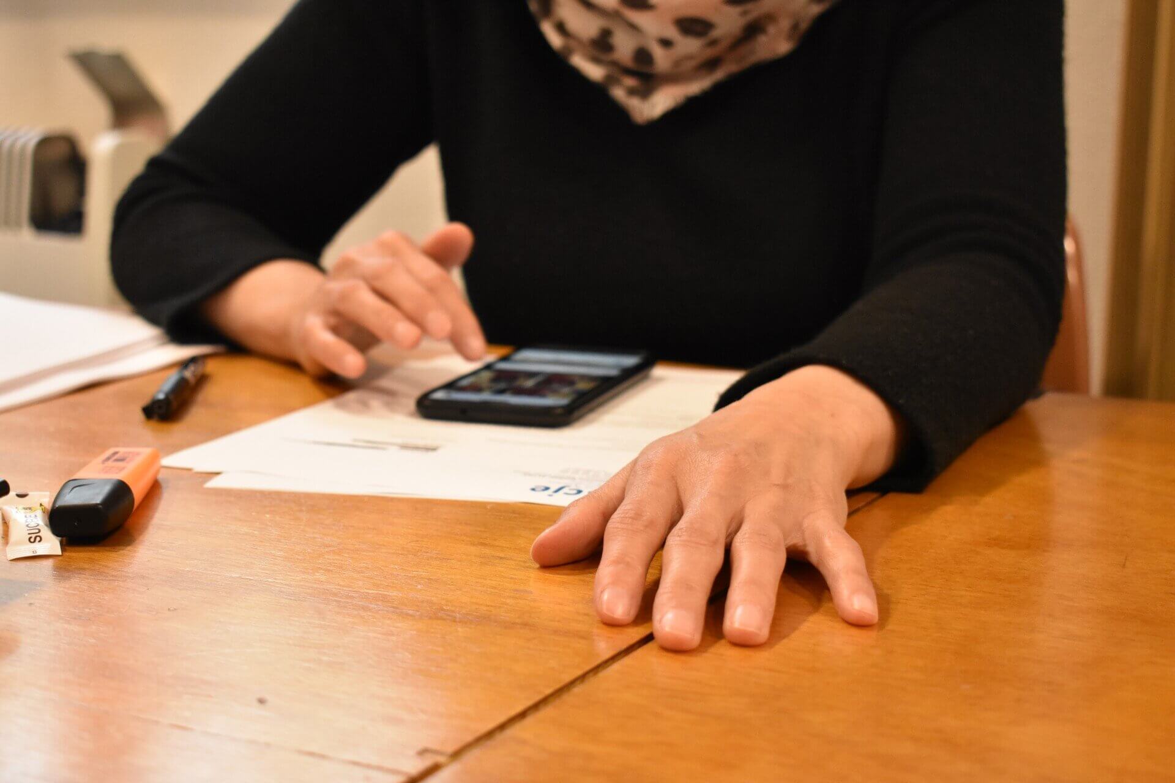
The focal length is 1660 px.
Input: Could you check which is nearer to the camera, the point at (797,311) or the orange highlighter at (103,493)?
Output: I'd say the orange highlighter at (103,493).
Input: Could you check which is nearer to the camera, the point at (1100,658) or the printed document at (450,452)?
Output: I'd say the point at (1100,658).
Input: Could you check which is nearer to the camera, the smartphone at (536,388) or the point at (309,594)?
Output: I'd say the point at (309,594).
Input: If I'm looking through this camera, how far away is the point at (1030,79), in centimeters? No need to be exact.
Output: Roughly 98 cm from the viewpoint.
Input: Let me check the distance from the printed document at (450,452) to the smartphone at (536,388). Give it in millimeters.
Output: About 105 mm.
